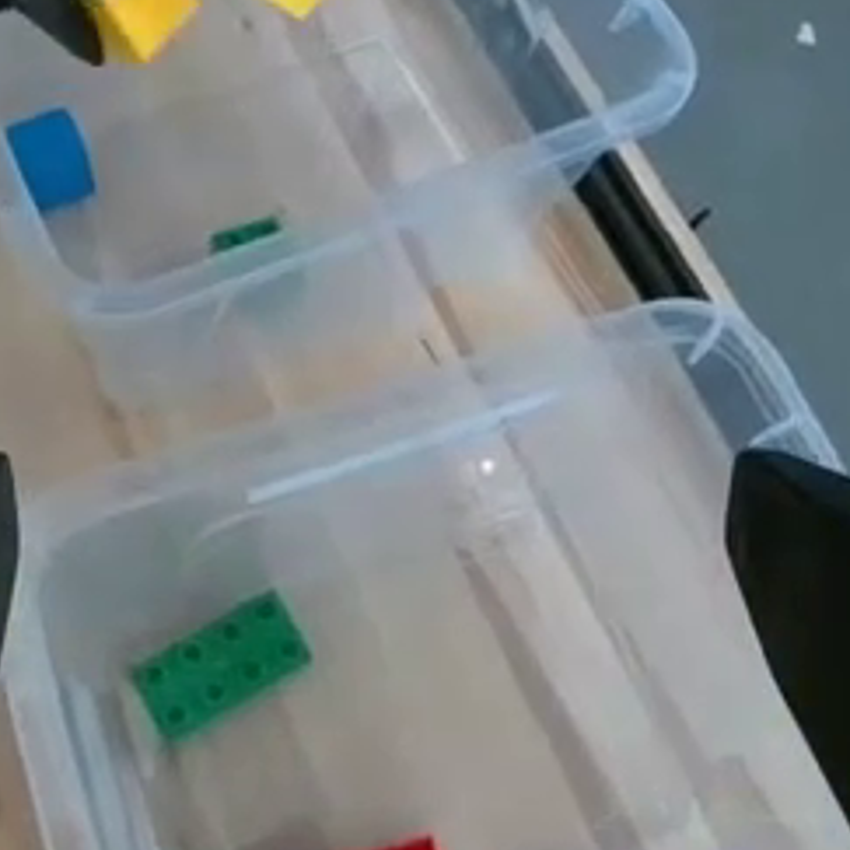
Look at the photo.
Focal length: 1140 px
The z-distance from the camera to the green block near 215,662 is 43 centimeters.
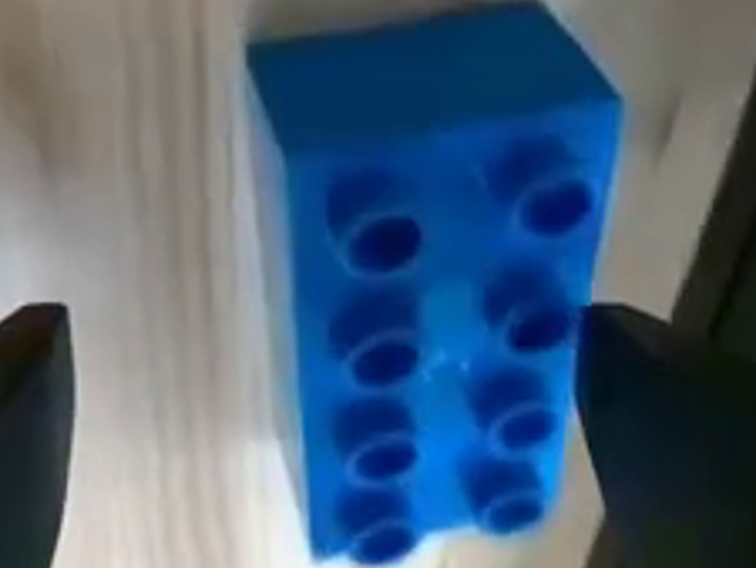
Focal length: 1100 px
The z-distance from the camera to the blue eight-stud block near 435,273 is 11 centimeters.
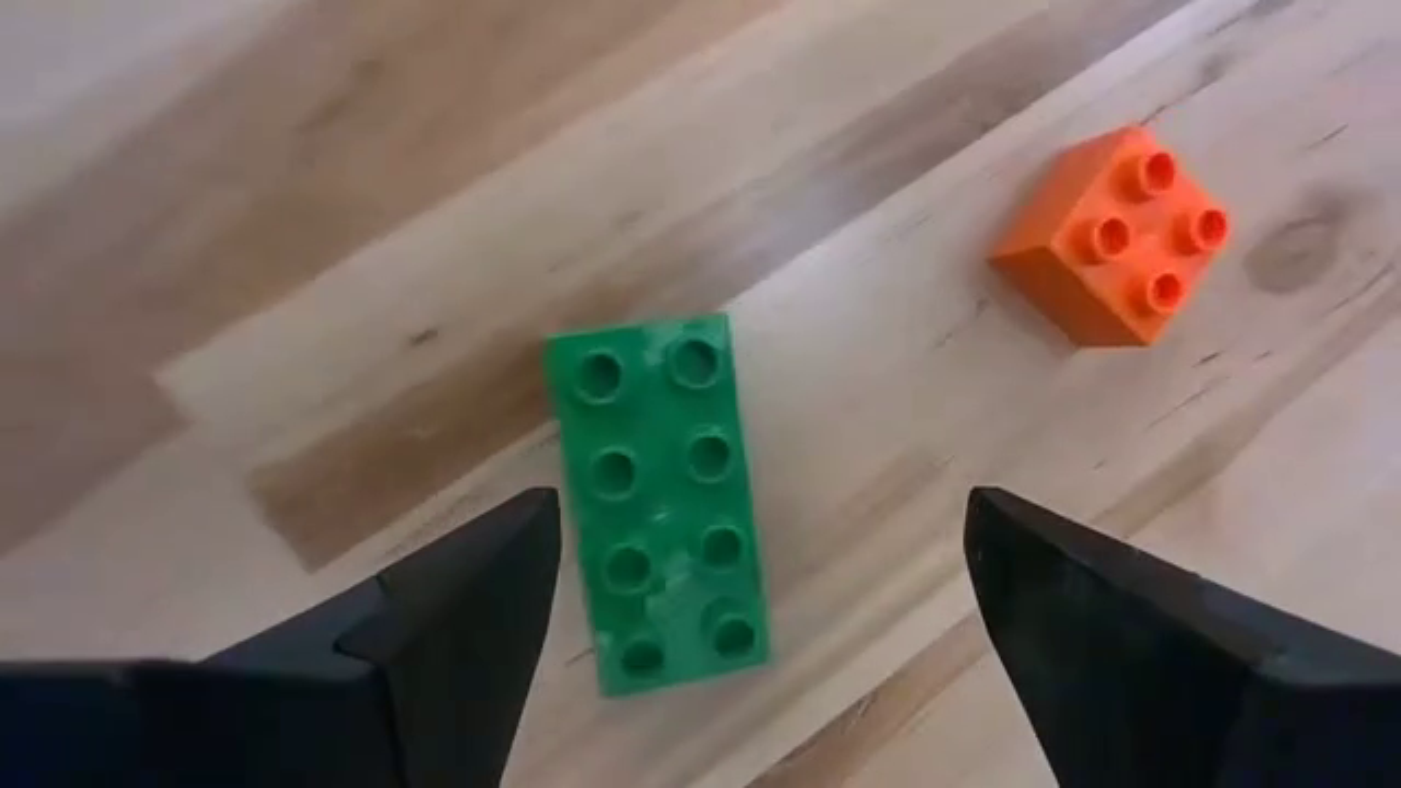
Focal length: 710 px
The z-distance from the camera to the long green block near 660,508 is 12 centimeters.
